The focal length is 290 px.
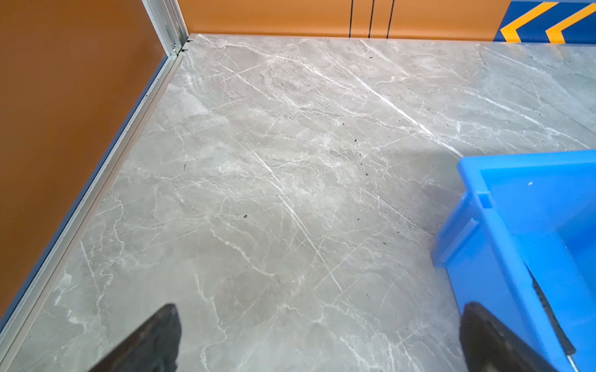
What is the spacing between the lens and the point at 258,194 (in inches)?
13.52

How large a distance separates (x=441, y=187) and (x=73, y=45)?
1.597ft

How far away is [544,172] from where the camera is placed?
0.684 feet

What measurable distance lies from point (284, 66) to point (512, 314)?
417 millimetres

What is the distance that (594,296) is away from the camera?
0.827 ft

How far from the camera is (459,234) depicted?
218 mm

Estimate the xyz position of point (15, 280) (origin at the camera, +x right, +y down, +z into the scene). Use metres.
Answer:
(-0.295, 0.091, 0.346)

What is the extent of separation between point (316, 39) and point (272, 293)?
410 millimetres

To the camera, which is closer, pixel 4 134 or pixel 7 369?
pixel 7 369

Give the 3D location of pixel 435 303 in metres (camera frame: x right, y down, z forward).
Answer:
(0.127, 0.100, 0.267)

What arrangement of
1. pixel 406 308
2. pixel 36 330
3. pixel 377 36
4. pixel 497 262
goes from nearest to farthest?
pixel 497 262 → pixel 406 308 → pixel 36 330 → pixel 377 36

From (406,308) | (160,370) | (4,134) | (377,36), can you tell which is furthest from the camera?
(377,36)

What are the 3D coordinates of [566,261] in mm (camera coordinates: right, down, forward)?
(264, 69, 270)

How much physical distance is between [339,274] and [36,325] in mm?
271

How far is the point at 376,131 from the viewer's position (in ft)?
1.249

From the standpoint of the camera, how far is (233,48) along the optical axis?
0.502 meters

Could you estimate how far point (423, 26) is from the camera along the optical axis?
0.503 metres

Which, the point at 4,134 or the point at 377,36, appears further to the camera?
the point at 377,36

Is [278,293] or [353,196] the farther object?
[353,196]

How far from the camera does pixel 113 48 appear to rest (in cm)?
44.7

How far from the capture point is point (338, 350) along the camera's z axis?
0.258 m

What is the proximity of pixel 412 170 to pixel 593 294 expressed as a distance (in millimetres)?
193

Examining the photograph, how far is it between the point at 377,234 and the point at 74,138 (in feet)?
1.304
